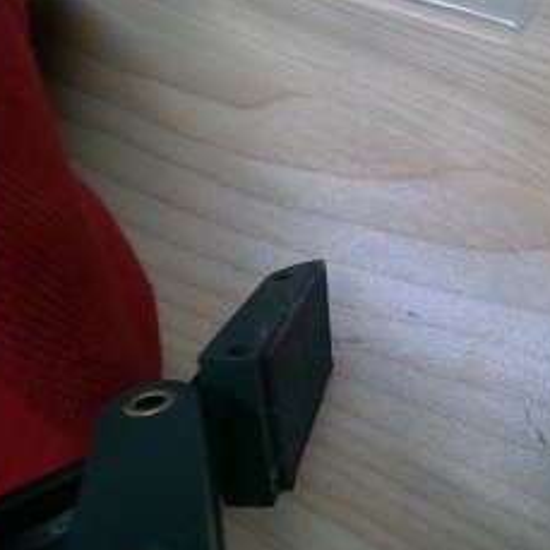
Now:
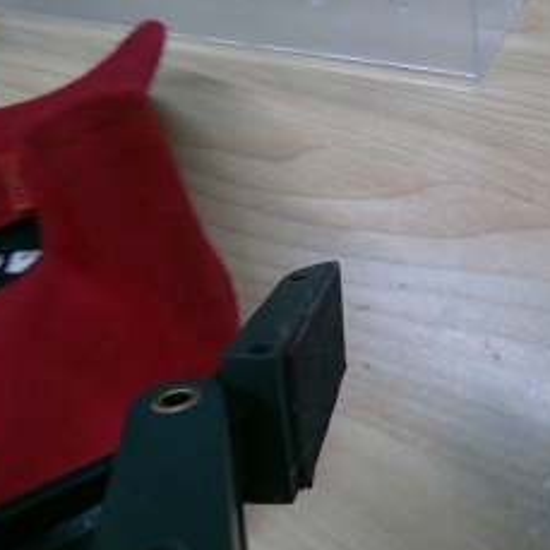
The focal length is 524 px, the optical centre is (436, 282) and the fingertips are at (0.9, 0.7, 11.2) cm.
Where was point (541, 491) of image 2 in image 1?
out of view
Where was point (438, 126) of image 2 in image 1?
[464, 86]
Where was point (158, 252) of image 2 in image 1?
[53, 226]
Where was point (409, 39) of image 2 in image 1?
out of view
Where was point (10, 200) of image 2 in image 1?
out of view
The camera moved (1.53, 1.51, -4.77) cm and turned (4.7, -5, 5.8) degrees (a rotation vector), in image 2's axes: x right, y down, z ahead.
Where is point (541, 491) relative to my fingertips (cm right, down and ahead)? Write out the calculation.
In image 1: out of view, so can't triangulate
Depth ~ 12.4 cm
Right of the camera = (x - centre x) * depth / focal length = (541 - 436) * 12.4 / 524 = 2.5 cm
Down from the camera = (y - centre y) * depth / focal length = (491 - 282) * 12.4 / 524 = 4.9 cm
Offset = (right, down, depth) - fingertips = (2.5, 4.9, 12.4) - (0.9, 0.7, 11.2) = (1.6, 4.2, 1.2) cm
Between the fingers? no
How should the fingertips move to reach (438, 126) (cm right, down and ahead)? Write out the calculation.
In image 1: (464, 86)
Lens distortion: small
With the camera's turn undone = (464, 86) rotated by (-4.7, 5, -5.8) degrees = (491, 128)
Parallax in x = 491 - 438 = 53 px
Pixels from centre = 491 - 436 = 55 px
Depth = (focal length * move right - pixels from centre * move ahead) / parallax = (524 * 1.53 - 55 * (-4.77)) / 53 = (801.72 - (-262.35)) / 53 = 1064.07 / 53 = 20.1 cm
Right of the camera = (x - centre x) * depth / focal length = (438 - 436) * 20.1 / 524 = 0.1 cm
Down from the camera = (y - centre y) * depth / focal length = (126 - 282) * 20.1 / 524 = -6.0 cm
Offset = (right, down, depth) - fingertips = (0.1, -6.0, 20.1) - (0.9, 0.7, 11.2) = (-0.8, -6.7, 8.9) cm
Between the fingers? no
